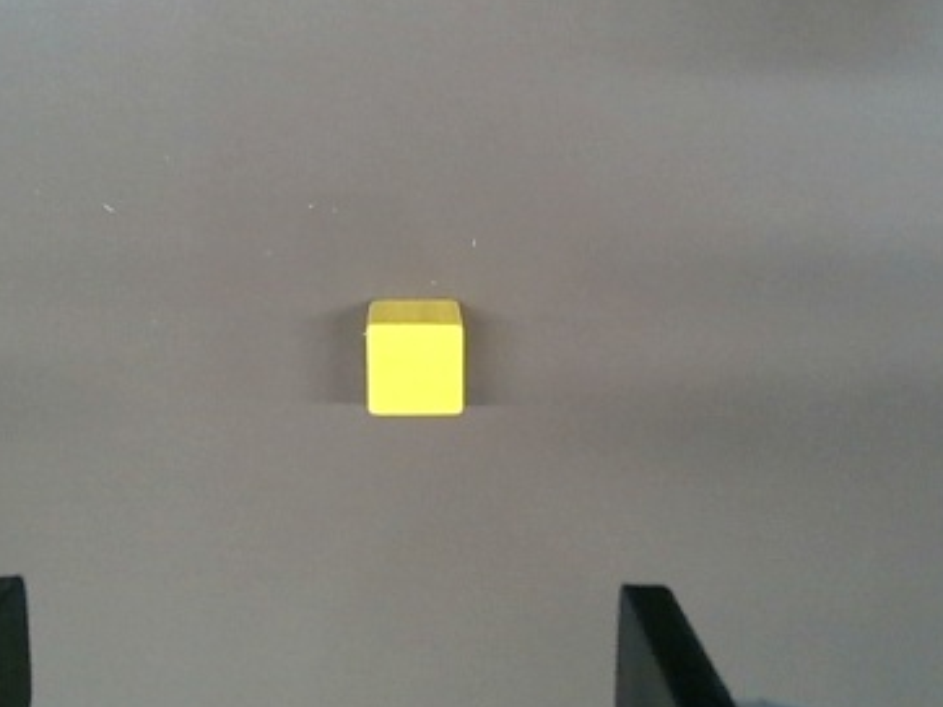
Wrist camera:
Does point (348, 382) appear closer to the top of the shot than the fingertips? yes
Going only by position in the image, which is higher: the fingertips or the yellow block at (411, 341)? the yellow block at (411, 341)
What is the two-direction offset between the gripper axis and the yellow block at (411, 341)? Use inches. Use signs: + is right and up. [0.8, -1.2]
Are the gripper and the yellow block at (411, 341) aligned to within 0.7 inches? no
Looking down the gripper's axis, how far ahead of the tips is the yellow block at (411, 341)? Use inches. 13.6
